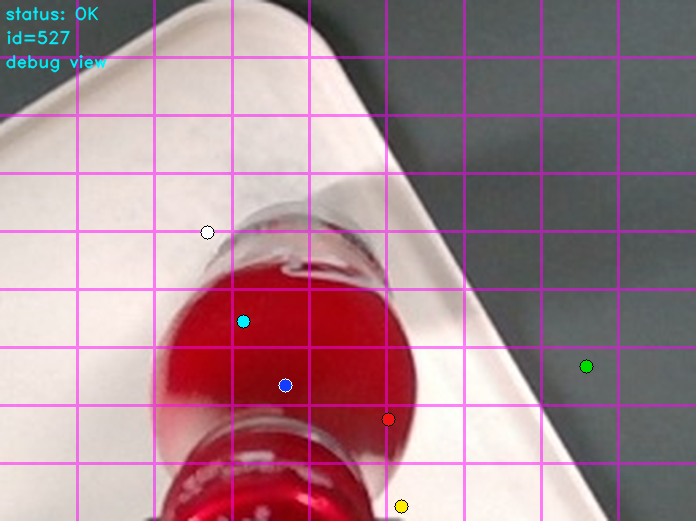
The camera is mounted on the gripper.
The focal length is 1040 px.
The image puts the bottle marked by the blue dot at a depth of 176 millimeters.
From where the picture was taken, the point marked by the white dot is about 327 millimeters away.
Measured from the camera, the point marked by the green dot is 336 millimeters away.
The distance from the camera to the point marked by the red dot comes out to 187 millimeters.
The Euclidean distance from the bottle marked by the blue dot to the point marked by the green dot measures 182 millimeters.
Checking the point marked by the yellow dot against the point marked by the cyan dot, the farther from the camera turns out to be the point marked by the yellow dot.
